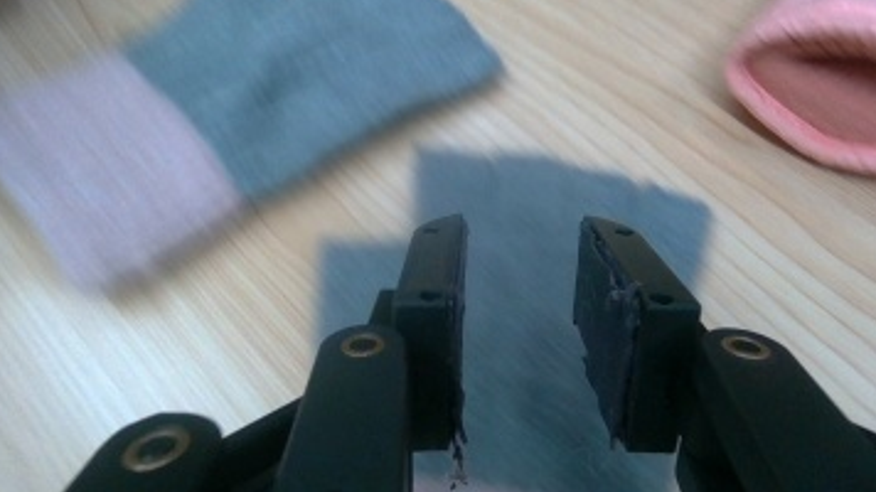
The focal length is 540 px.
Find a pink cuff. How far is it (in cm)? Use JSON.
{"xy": [109, 170], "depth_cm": 16.1}
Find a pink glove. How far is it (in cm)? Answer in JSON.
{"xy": [860, 62], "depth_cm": 16.7}
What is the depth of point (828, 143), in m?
0.18
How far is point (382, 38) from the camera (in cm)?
19.4
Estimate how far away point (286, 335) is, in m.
0.15
